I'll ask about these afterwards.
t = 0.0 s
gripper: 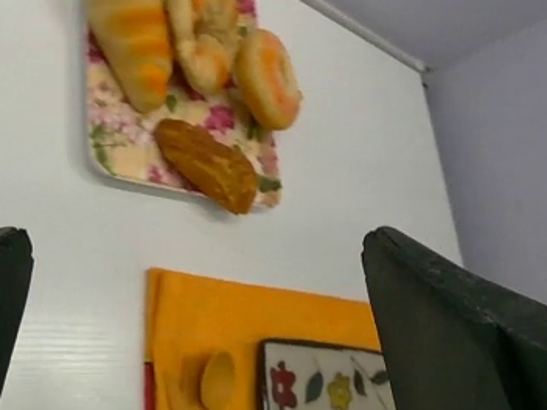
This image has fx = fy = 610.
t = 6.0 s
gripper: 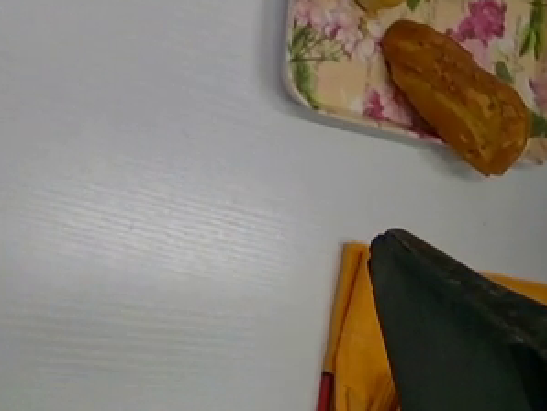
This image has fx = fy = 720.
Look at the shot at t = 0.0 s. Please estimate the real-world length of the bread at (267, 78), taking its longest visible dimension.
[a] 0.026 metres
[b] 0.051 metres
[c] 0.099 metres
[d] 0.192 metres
c
